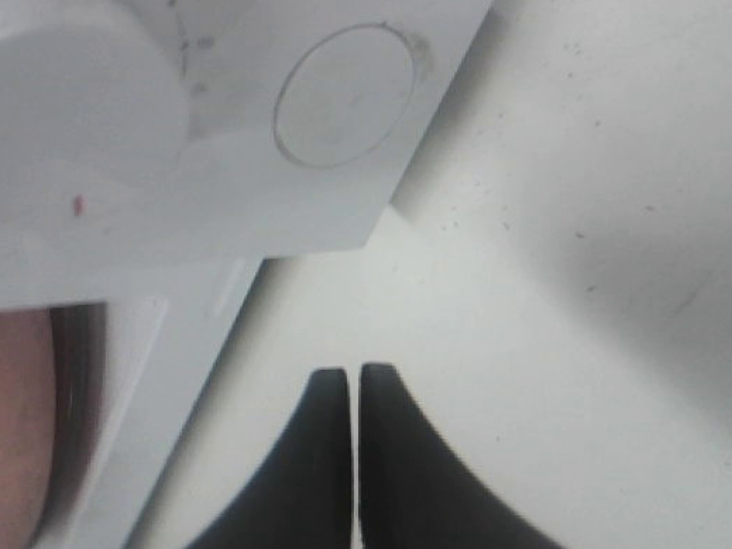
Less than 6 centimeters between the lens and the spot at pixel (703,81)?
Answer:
Nope.
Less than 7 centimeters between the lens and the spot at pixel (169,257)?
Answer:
Nope.
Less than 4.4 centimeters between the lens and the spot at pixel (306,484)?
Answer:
Nope.
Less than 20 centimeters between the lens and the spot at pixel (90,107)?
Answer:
Yep.
